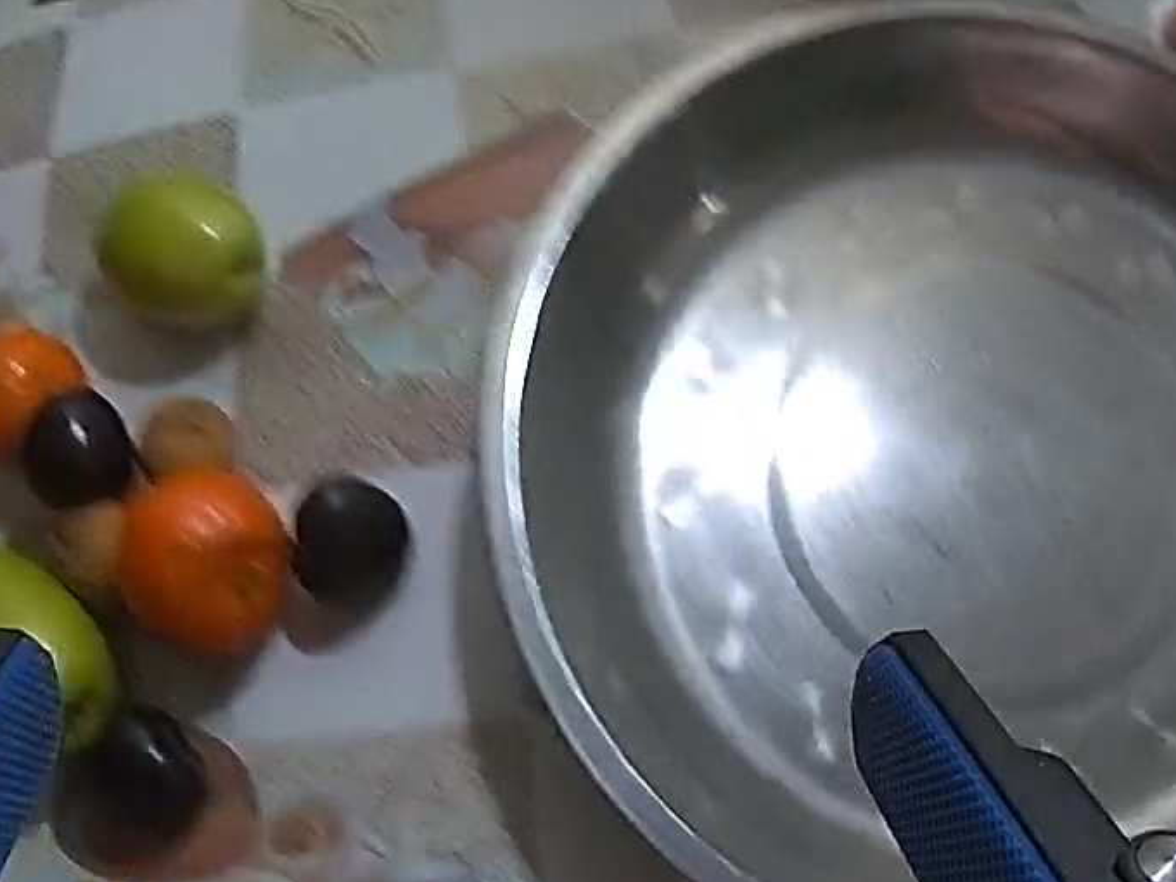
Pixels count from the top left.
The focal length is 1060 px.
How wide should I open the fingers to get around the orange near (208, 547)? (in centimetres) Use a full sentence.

The physical width of the orange near (208, 547) comes out to 3.7 centimeters.

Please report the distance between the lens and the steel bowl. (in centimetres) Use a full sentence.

The distance from the camera to the steel bowl comes out to 24.4 centimeters.

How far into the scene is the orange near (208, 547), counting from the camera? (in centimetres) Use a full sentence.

The orange near (208, 547) sits 21.9 centimeters from the camera.

